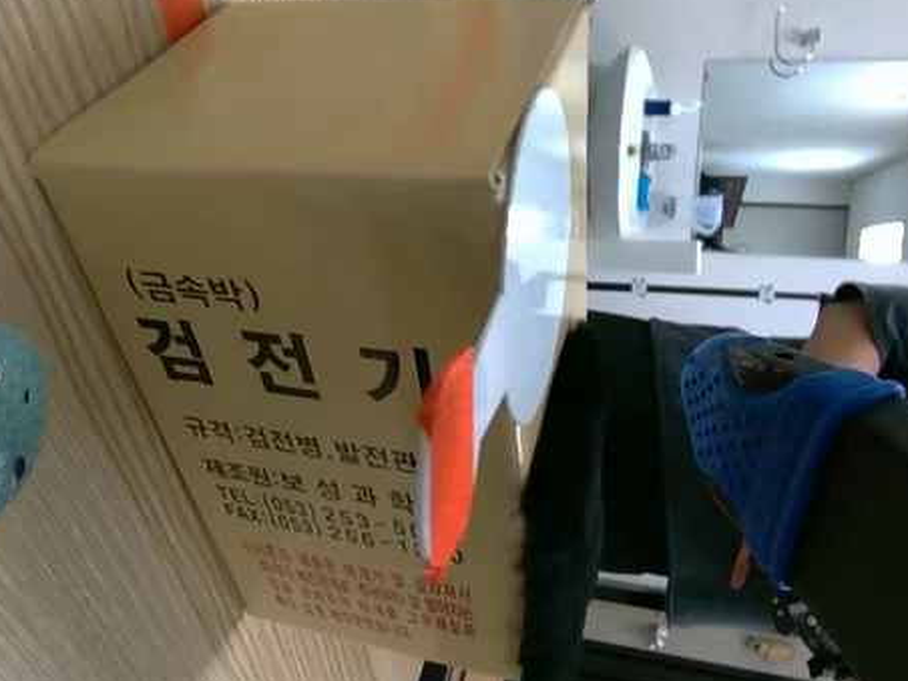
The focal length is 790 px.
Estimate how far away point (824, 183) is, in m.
2.61
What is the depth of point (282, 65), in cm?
18.3
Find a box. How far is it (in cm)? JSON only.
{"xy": [278, 203], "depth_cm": 14.9}
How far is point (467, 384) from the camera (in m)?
0.11
